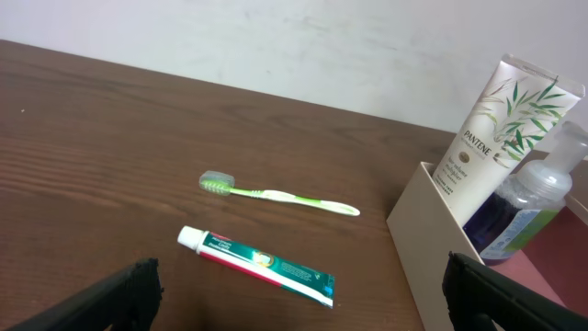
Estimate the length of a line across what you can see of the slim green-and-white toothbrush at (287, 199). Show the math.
Physical size: about 18.0 cm
Opposite edges: (199, 178), (349, 215)
Apparent size = sqrt((349 - 199)^2 + (215 - 178)^2) = 154 px
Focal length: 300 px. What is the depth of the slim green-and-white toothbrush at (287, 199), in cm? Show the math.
Depth = focal length * physical size / apparent size = 300 * 18.0 / 154 = 35.1 cm
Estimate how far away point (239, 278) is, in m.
0.26
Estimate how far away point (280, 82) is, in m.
0.58
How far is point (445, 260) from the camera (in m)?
0.25
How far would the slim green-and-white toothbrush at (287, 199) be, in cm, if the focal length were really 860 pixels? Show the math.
Depth = focal length * physical size / apparent size = 860 * 18.0 / 154 = 100.5 cm
